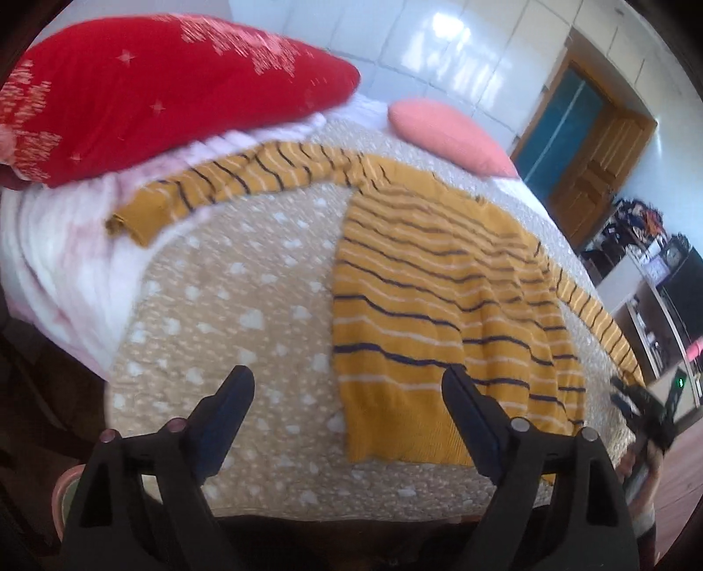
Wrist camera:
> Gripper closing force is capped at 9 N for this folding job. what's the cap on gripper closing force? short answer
9 N
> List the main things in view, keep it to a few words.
striped sweater, red pillow, pink pillow, bed, wooden door, cluttered shelf
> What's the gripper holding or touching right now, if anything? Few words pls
nothing, jaws are open
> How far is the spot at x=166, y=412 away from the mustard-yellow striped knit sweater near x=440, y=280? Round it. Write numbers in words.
eleven inches
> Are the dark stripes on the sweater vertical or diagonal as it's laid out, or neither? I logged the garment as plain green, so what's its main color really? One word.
Mustard
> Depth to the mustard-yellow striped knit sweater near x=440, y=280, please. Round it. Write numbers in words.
eleven inches
